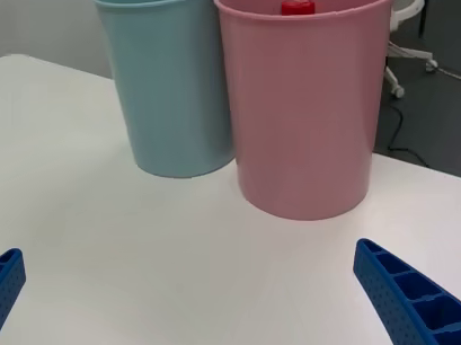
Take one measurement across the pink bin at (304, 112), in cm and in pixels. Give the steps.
True span ≈ 14.0 cm
Opposite edges: (229, 93), (380, 93)
Apparent span = 380 - 229 = 151 px
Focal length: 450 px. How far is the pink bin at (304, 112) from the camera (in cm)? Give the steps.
Distance from the camera = focal length * true span / apparent span = 450 * 14.0 / 151 = 41.7 cm
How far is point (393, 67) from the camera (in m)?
2.526
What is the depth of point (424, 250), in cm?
40.7
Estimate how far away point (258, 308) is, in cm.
37.9
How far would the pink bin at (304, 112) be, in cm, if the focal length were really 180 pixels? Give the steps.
Distance from the camera = focal length * true span / apparent span = 180 * 14.0 / 151 = 16.7 cm
